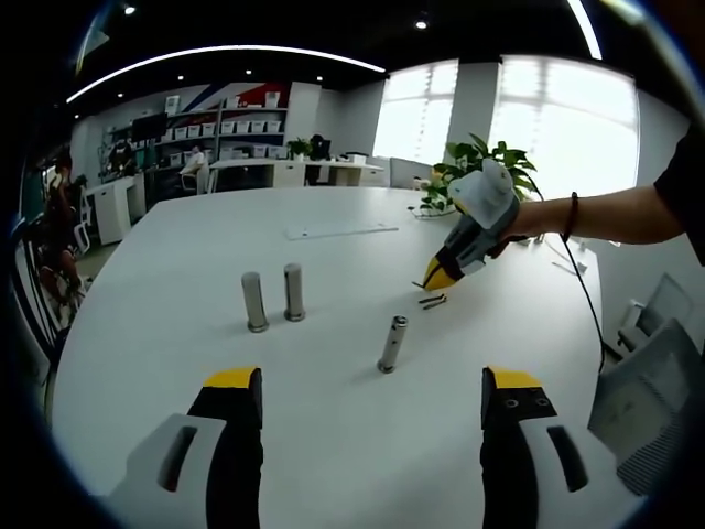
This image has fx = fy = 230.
1. what depth is the surface at (256,105) at
Reply in plain English.
From the viewpoint of this photo, the surface at (256,105) is 3.81 meters away.
2. So which is further, the surface at (337,414) or the surface at (347,98)? Reply in plain English.
Given the surface at (337,414) and the surface at (347,98), the farther one from the lens is the surface at (347,98).
3. By what amount is the surface at (284,141) deeper than the surface at (432,158)? Reply in plain English.
The depth of the surface at (284,141) exceeds that of the surface at (432,158) by 1.37 meters.
4. depth check: the surface at (259,99) beyond the surface at (194,176)?
Yes
5. Estimate the real-world distance between the surface at (337,414) and the surface at (256,105). Reply in plain English.
In the real scene, the surface at (337,414) and the surface at (256,105) are separated by 5.75 meters, point to point.
6. Estimate the true distance between the surface at (194,176) and the surface at (432,158). Reply in plain English.
The distance of the surface at (194,176) from the surface at (432,158) is about 3.91 meters.
